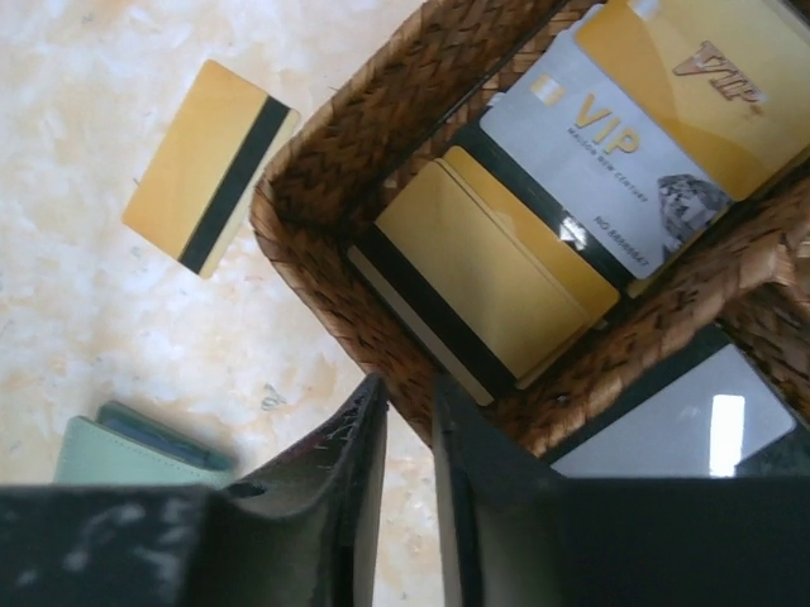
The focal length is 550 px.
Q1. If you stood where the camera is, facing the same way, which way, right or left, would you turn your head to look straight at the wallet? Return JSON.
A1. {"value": "left"}

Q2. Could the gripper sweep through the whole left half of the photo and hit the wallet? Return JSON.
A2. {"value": "yes"}

